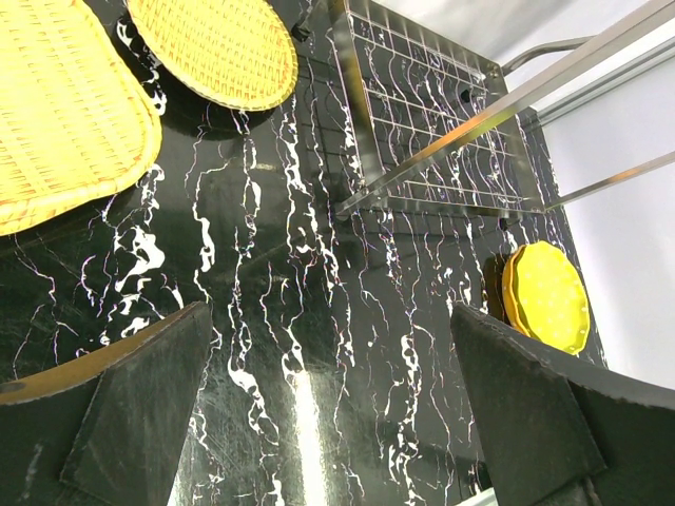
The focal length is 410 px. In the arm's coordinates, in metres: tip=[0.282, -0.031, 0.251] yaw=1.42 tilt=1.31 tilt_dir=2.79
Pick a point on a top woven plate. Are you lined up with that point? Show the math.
Top woven plate: at (228, 47)
Going straight down, the gripper lands at: (159, 367)
Gap right in the picture ≈ 0.009 m
Gap up in the picture ≈ 0.332 m
Picture right, in the arm's axes = (cos(yaw), sin(yaw)) = (cos(1.42), sin(1.42)) = (0.150, 0.989)
Picture up, in the arm's axes = (-sin(yaw), cos(yaw)) = (-0.989, 0.150)
Move = gap right · picture right + gap up · picture up = 0.009 · (0.150, 0.989) + 0.332 · (-0.989, 0.150) = (-0.327, 0.059) m
New position = tip + move = (0.282, -0.031) + (-0.327, 0.059) = (-0.045, 0.028) m
Length of the move = √((-0.327)² + 0.059²) = 0.332 m
Lined up (within 0.02 m)? 0.332 ≥ 0.02, so no
